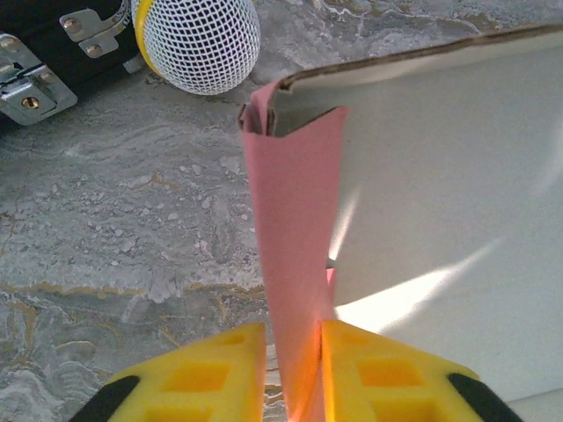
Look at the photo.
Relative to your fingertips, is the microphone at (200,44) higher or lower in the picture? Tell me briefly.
The microphone at (200,44) is higher in the picture.

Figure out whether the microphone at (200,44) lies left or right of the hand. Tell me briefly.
Hmm, left.

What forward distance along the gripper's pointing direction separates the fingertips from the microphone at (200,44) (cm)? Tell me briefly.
7.6 cm in the pointing direction.

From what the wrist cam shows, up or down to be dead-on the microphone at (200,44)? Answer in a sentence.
Move the hand up.

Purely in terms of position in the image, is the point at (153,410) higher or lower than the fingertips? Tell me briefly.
The point at (153,410) is lower in the image.

